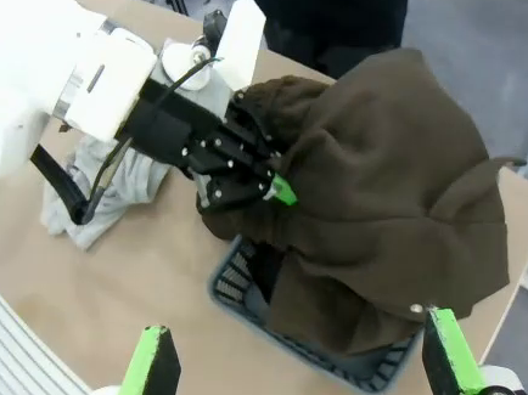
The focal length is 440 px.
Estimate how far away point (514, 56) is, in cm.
175.9
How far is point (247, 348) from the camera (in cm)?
55.7
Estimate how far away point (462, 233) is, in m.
0.387
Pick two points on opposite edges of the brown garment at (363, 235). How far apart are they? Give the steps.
Real size ≈ 25.0 cm
Edges: (327, 87), (390, 343)
Apparent size = √((390 − 327)² + (343 − 87)²) = 264 px
